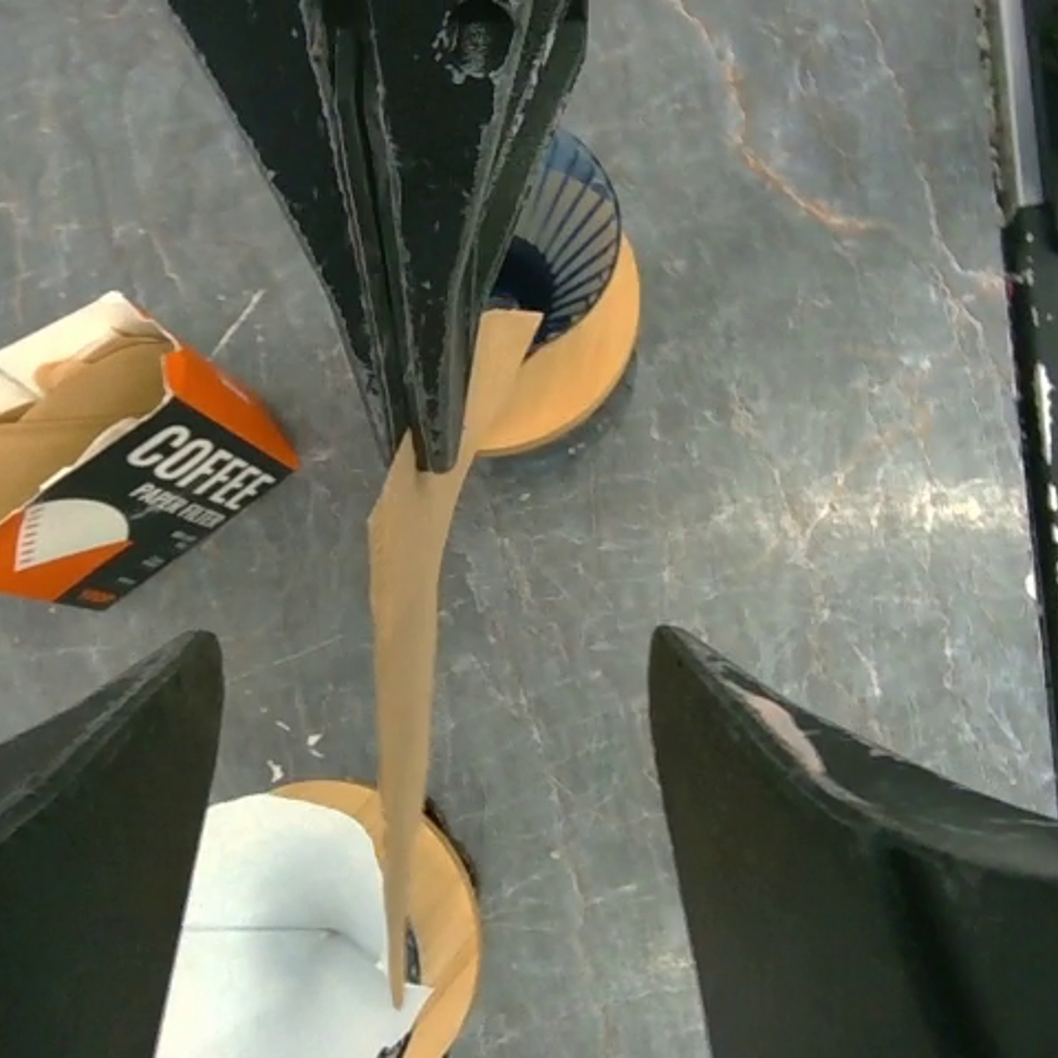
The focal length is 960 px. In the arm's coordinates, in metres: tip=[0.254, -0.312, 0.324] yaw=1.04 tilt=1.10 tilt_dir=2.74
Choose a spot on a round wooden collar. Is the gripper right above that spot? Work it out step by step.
Round wooden collar: pixel (574, 373)
Spot straight below the gripper: (605, 701)
Gap right in the image ≈ 0.002 m
Gap up in the image ≈ 0.121 m
Image right, in the arm's axes = (cos(yaw), sin(yaw)) = (cos(1.04), sin(1.04)) = (0.506, 0.862)
Image up, in the arm's axes = (-sin(yaw), cos(yaw)) = (-0.862, 0.506)
Move = gap right * image right + gap up * image up = 0.002 * (0.506, 0.862) + 0.121 * (-0.862, 0.506) = (-0.103, 0.063) m
New position = tip + move = (0.254, -0.312) + (-0.103, 0.063) = (0.151, -0.249) m
Distance to move = sqrt((-0.103)^2 + 0.063^2) = 0.121 m
Lined up (within 0.02 m)? 0.121 >= 0.02, so no
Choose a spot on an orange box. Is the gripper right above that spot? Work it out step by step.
Orange box: pixel (100, 450)
Spot straight below the gripper: (605, 701)
Gap right in the image ≈ -0.181 m
Gap up in the image ≈ 0.097 m
Image right, in the arm's axes = (cos(yaw), sin(yaw)) = (cos(1.04), sin(1.04)) = (0.506, 0.862)
Image up, in the arm's axes = (-sin(yaw), cos(yaw)) = (-0.862, 0.506)
Move = gap right * image right + gap up * image up = -0.181 * (0.506, 0.862) + 0.097 * (-0.862, 0.506) = (-0.175, -0.107) m
New position = tip + move = (0.254, -0.312) + (-0.175, -0.107) = (0.079, -0.419) m
Distance to move = sqrt((-0.175)^2 + (-0.107)^2) = 0.205 m
Lined up (within 0.02 m)? 0.205 >= 0.02, so no
